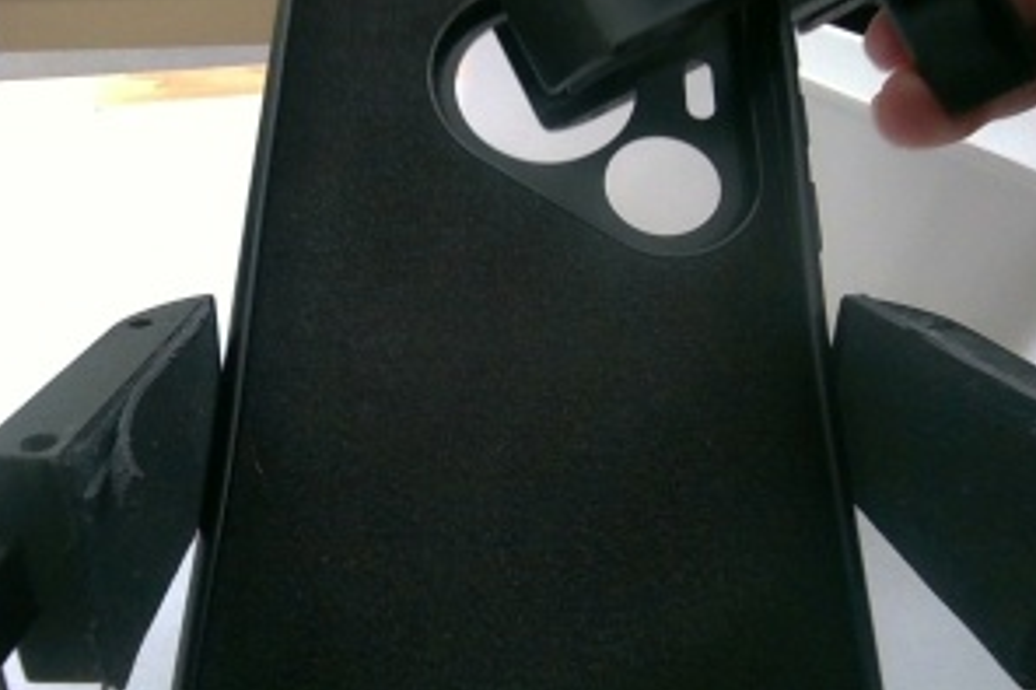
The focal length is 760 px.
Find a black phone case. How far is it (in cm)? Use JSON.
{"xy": [530, 537], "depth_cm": 8.1}
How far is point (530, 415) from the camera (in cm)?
8.7
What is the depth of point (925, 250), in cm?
22.4
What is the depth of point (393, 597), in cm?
7.8
